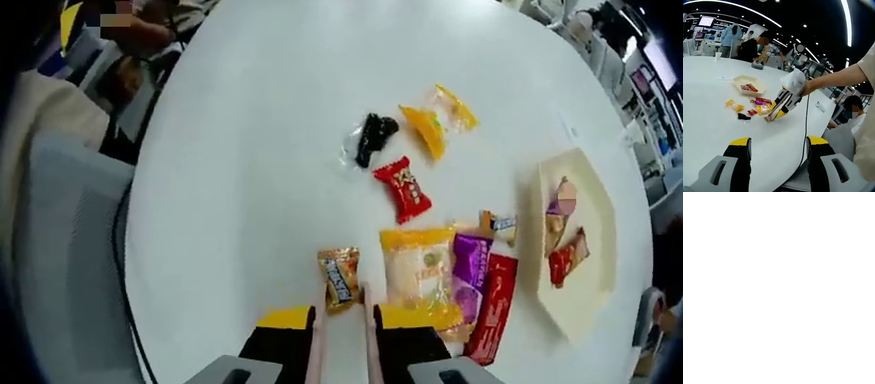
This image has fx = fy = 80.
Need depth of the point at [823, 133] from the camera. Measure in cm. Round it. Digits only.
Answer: 44
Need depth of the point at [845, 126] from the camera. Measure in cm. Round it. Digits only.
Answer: 35
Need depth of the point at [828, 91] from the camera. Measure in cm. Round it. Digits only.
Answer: 419
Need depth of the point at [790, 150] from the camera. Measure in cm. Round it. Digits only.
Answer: 26
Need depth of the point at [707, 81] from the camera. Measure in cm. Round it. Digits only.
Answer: 34
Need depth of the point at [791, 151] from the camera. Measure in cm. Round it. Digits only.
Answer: 26
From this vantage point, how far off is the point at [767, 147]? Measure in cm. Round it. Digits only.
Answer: 24
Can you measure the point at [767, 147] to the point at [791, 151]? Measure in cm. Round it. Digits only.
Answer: 10
